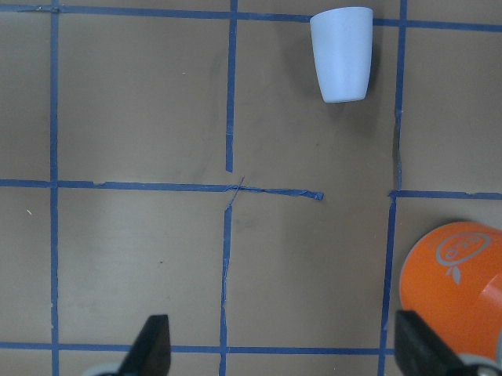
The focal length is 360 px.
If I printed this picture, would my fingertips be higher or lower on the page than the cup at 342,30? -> lower
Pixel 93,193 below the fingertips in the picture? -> no
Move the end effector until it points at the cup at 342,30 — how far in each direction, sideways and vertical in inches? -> right: 3.7 / up: 8.6
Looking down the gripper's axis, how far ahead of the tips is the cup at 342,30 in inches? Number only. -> 12.0
